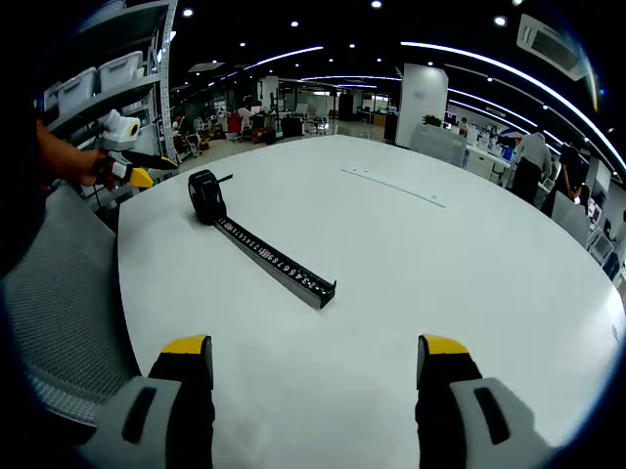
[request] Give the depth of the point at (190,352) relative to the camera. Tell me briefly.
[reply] 8.1 centimetres from the camera.
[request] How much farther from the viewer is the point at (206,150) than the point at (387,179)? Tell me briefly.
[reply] Roughly 340.3 centimetres.
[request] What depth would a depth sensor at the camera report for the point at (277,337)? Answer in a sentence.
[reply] The point at (277,337) sits about 17.8 centimetres away.
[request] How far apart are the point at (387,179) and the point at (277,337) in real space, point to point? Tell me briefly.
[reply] About 48.6 centimetres.
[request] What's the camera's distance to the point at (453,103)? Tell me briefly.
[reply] Roughly 425.3 centimetres.
